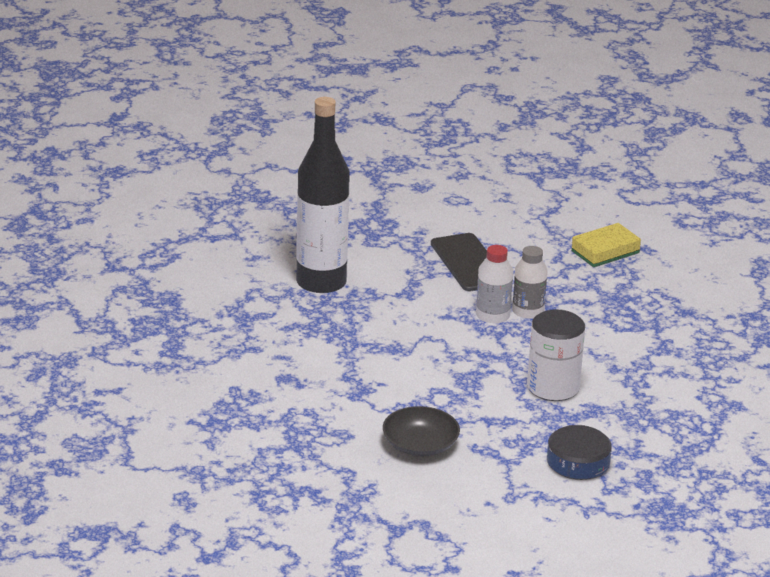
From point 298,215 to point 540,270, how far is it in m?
0.36

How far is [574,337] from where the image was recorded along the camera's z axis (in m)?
3.09

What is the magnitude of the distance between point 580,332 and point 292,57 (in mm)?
1138

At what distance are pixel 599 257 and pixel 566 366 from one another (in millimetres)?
379

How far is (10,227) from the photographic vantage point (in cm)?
349.8

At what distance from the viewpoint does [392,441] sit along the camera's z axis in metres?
3.01

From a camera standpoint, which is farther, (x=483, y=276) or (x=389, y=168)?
(x=389, y=168)

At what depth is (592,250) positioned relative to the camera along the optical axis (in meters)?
3.44

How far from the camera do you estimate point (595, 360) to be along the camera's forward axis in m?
3.23

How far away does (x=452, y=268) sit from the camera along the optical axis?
3420 millimetres

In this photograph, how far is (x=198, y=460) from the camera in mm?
2997

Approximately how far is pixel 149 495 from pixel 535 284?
69.5 centimetres

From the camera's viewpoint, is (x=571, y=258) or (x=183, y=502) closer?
(x=183, y=502)

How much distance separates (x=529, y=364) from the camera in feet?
10.30

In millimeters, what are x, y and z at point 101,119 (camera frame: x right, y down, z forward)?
(-479, -286, 3813)

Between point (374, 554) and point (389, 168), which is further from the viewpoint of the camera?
point (389, 168)

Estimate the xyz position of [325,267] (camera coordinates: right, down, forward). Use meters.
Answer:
(-0.087, -0.031, 3.341)
